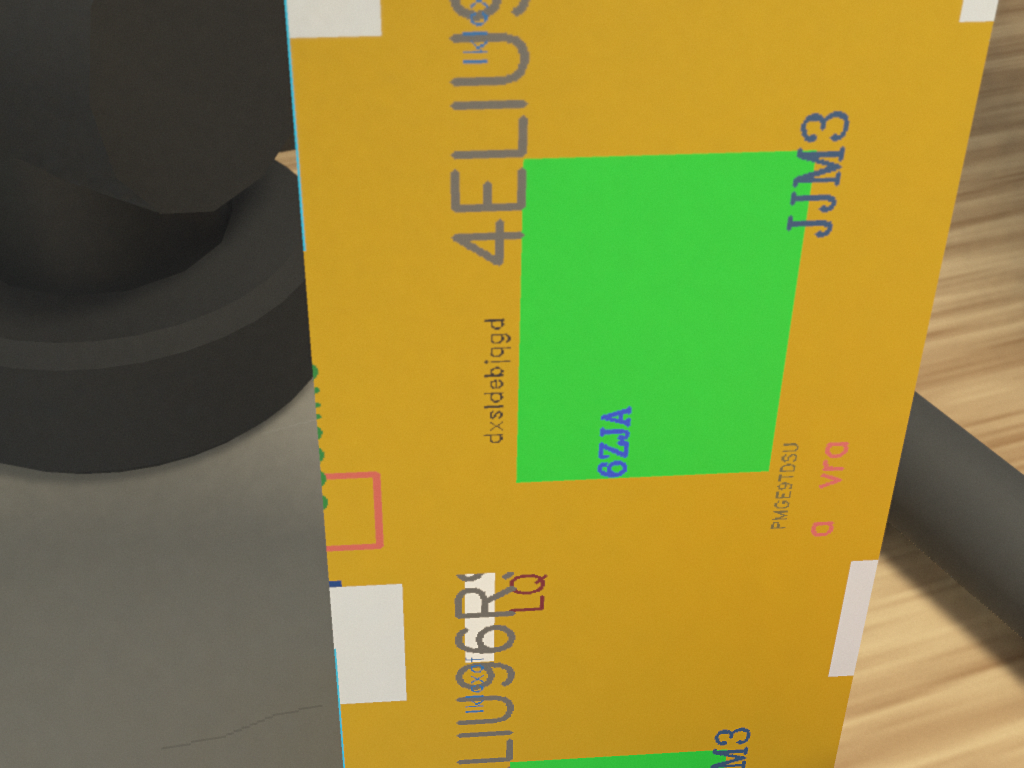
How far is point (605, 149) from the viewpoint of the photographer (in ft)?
0.537

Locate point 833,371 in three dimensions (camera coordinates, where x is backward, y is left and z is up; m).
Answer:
(-0.184, -0.037, 0.001)

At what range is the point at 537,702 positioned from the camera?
0.704ft

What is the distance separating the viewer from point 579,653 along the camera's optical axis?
0.210 m

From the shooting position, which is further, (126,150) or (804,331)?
(126,150)

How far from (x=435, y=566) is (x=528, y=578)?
0.47 inches

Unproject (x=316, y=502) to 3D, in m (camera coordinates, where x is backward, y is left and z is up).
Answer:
(-0.338, 0.041, -0.025)

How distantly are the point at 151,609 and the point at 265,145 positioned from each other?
9.8 cm

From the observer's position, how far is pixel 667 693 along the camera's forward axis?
216mm

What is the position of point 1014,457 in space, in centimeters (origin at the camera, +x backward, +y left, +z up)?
(-35.6, -11.2, -1.6)

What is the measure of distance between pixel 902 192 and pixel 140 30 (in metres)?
0.165

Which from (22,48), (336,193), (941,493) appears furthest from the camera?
(941,493)

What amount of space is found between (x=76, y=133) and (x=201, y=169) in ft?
0.104

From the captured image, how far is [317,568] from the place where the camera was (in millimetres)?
323

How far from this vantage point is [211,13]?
0.997 feet

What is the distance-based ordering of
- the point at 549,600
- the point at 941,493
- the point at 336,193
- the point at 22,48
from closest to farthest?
1. the point at 336,193
2. the point at 549,600
3. the point at 22,48
4. the point at 941,493

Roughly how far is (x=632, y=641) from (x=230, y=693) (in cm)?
11.3

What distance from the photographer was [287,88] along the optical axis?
334 millimetres

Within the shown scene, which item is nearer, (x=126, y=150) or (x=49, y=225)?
(x=126, y=150)

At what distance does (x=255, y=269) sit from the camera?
345mm

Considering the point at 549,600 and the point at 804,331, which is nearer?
the point at 804,331

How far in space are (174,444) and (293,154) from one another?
0.142 meters

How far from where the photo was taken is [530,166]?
6.46 inches
